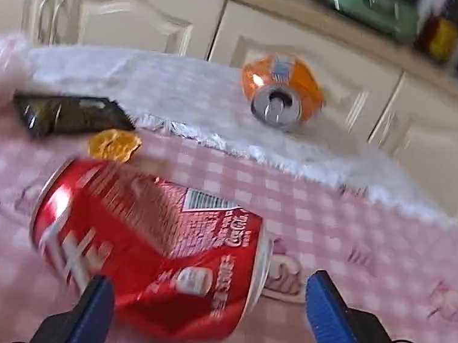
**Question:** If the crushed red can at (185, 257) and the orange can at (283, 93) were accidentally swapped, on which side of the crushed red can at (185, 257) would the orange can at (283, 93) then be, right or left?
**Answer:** Left.

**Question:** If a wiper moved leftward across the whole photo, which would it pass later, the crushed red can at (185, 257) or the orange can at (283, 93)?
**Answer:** The crushed red can.

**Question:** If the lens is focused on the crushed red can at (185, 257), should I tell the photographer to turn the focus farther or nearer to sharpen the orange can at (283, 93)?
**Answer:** Farther.

